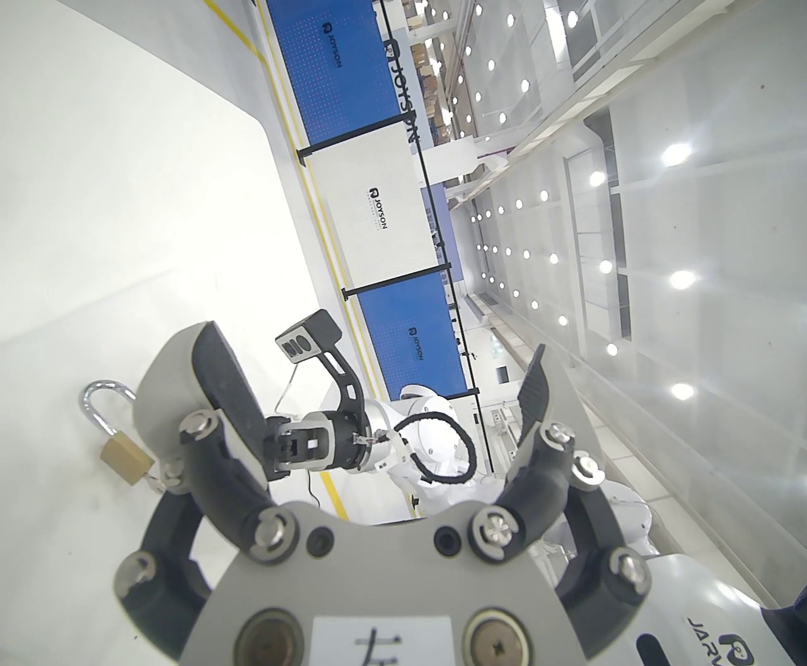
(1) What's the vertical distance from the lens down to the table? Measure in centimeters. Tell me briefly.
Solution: The camera is 26.5 centimeters above the table.
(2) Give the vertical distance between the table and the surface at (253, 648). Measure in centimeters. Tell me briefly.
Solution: The surface at (253, 648) is 22.6 centimeters above the table.
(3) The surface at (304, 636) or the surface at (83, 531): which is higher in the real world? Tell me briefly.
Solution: The one that's higher is the surface at (304, 636).
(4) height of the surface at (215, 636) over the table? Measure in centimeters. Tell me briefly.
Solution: Measured up from the table, the surface at (215, 636) is at 21.9 centimeters.
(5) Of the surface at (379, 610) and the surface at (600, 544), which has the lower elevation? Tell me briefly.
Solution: Of the surface at (379, 610) and the surface at (600, 544), the surface at (379, 610) is lower.
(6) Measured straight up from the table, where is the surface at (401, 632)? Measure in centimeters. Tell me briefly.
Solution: Measured up from the table, the surface at (401, 632) is at 25.0 centimeters.
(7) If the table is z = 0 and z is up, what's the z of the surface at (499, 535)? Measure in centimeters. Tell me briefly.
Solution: The surface at (499, 535) is 26.9 centimeters above the table.
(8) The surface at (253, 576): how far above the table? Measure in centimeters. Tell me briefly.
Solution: Measured up from the table, the surface at (253, 576) is at 22.3 centimeters.
